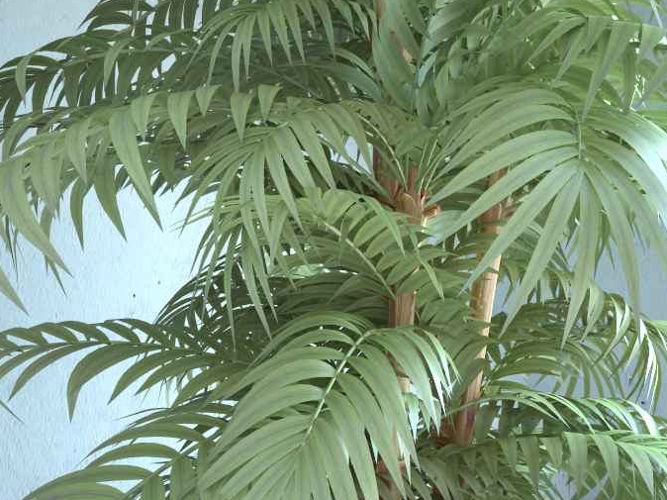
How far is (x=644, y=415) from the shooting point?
0.86 metres

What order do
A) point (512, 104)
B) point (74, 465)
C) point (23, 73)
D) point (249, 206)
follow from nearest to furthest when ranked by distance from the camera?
point (512, 104) → point (249, 206) → point (23, 73) → point (74, 465)

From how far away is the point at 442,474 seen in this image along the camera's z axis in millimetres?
830

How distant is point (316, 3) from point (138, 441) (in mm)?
1319

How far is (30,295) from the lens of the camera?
5.67ft

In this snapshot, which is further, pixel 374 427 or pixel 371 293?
pixel 371 293

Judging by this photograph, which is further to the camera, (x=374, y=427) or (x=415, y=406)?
(x=415, y=406)

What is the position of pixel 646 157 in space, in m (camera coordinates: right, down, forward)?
(0.19, -0.05, 0.52)

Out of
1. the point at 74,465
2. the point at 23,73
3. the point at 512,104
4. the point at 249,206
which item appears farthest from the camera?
the point at 74,465

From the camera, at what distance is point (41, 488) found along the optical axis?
0.64m

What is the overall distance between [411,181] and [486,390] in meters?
0.24

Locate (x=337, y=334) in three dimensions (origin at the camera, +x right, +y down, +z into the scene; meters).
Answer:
(0.00, 0.07, 0.70)

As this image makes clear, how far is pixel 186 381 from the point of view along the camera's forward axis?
1927mm

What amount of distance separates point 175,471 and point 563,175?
352 mm

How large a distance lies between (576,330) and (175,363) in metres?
0.52

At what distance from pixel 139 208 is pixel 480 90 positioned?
51.5 inches

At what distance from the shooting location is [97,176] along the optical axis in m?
0.67

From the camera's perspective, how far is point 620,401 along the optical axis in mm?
2232

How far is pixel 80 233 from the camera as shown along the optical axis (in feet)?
2.10

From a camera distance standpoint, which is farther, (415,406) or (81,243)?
(415,406)

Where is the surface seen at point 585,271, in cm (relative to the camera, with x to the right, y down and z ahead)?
(14, 1, 49)

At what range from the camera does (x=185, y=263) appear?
6.27 ft

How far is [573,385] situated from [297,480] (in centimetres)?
70
